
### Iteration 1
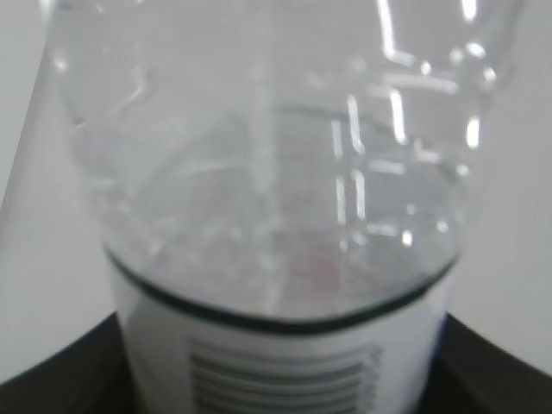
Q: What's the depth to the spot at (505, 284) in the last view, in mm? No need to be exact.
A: 297

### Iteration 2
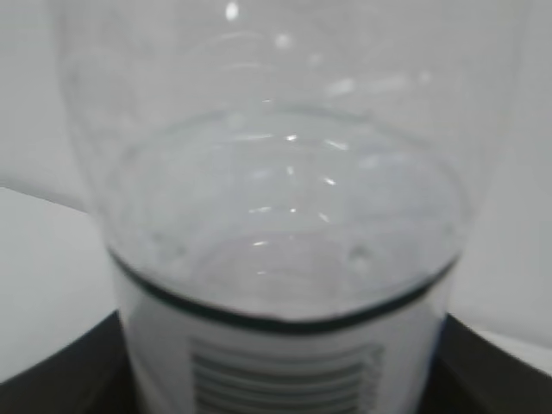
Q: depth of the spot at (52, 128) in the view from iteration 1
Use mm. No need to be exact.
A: 416
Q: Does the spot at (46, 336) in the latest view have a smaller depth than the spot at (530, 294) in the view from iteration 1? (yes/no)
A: No
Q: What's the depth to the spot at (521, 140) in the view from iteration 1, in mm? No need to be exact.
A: 342
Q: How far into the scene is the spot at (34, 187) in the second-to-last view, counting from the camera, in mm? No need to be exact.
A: 396
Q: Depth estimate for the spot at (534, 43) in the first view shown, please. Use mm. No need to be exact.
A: 385
